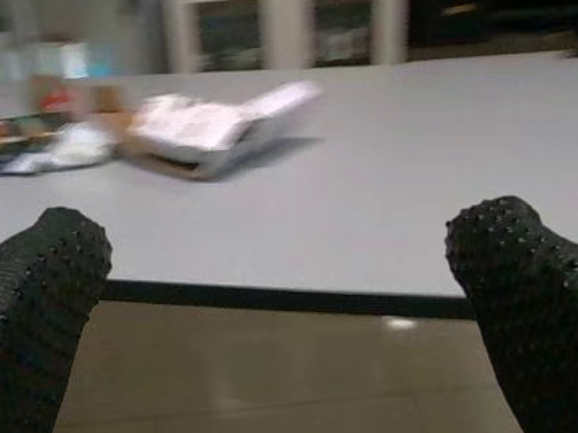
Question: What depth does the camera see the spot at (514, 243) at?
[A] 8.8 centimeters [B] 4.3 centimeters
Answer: A

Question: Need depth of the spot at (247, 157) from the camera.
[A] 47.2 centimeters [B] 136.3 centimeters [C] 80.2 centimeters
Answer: A

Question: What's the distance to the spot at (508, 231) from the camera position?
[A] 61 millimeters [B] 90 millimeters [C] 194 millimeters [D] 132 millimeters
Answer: B

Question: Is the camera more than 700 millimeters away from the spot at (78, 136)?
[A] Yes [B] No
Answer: B

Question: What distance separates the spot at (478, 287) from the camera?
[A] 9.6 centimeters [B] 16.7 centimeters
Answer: A

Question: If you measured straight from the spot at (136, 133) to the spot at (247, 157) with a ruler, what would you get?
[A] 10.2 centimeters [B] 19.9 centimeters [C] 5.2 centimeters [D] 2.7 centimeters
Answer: A

